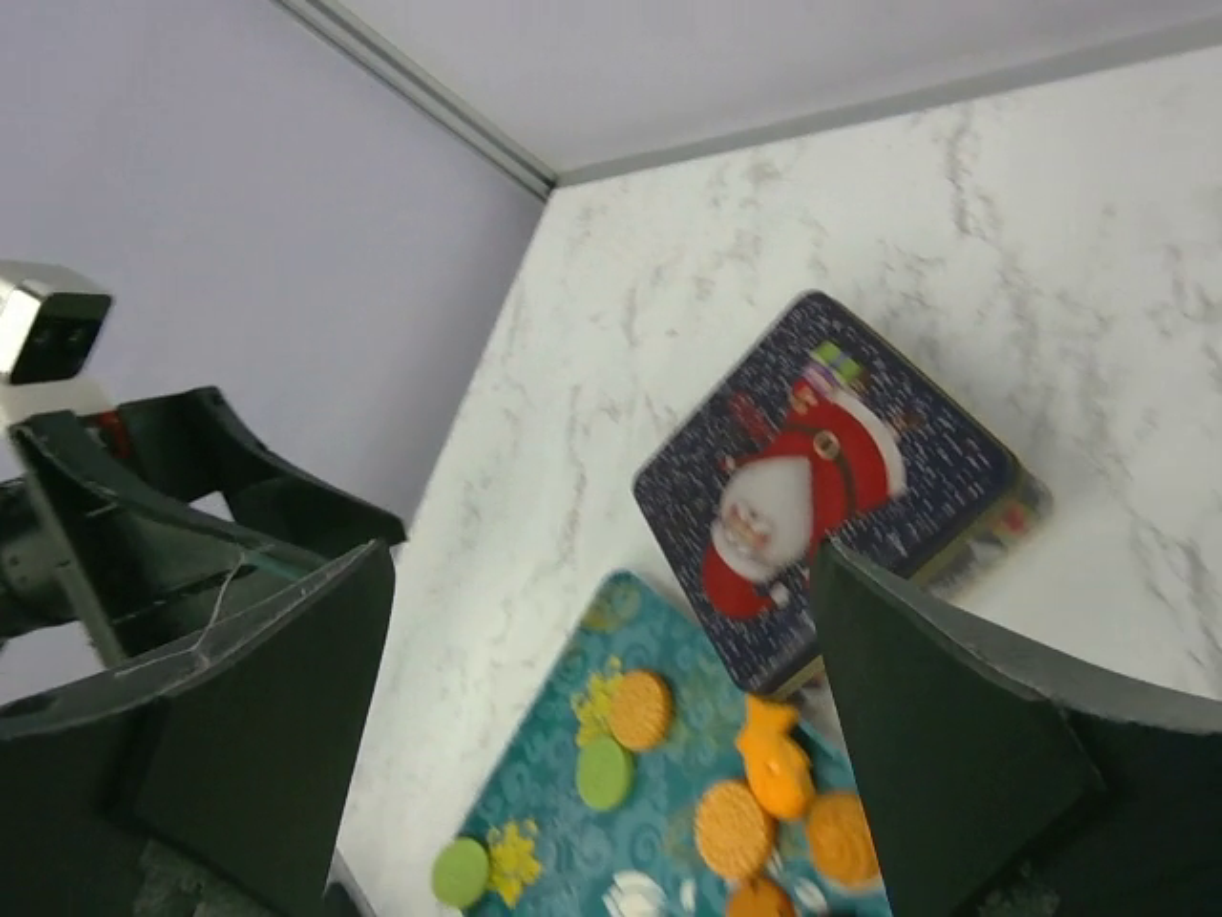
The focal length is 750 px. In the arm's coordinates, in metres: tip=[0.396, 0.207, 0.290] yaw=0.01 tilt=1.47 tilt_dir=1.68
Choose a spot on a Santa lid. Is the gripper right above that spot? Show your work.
Santa lid: at (732, 593)
Spot straight below the gripper: (1031, 754)
Offset right in the picture ≈ -0.106 m
Offset up in the picture ≈ 0.087 m
Picture right, in the arm's axes = (cos(yaw), sin(yaw)) = (cos(0.01), sin(0.01)) = (1.000, 0.010)
Picture up, in the arm's axes = (-sin(yaw), cos(yaw)) = (-0.010, 1.000)
Move = offset right × picture right + offset up × picture up = -0.106 × (1.000, 0.010) + 0.087 × (-0.010, 1.000) = (-0.107, 0.086) m
New position = tip + move = (0.396, 0.207) + (-0.107, 0.086) = (0.289, 0.293) m
Length of the move = √((-0.107)² + 0.086²) = 0.137 m
Lined up (within 0.02 m)? 0.137 ≥ 0.02, so no
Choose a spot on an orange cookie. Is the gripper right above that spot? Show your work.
Orange cookie: at (736, 831)
Spot straight below the gripper: (1031, 754)
Offset right in the picture ≈ -0.149 m
Offset up in the picture ≈ -0.020 m
Picture right, in the arm's axes = (cos(yaw), sin(yaw)) = (cos(0.01), sin(0.01)) = (1.000, 0.010)
Picture up, in the arm's axes = (-sin(yaw), cos(yaw)) = (-0.010, 1.000)
Move = offset right × picture right + offset up × picture up = -0.149 × (1.000, 0.010) + (-0.020) × (-0.010, 1.000) = (-0.149, -0.021) m
New position = tip + move = (0.396, 0.207) + (-0.149, -0.021) = (0.247, 0.186) m
Length of the move = √((-0.149)² + (-0.021)²) = 0.150 m
Lined up (within 0.02 m)? 0.150 ≥ 0.02, so no
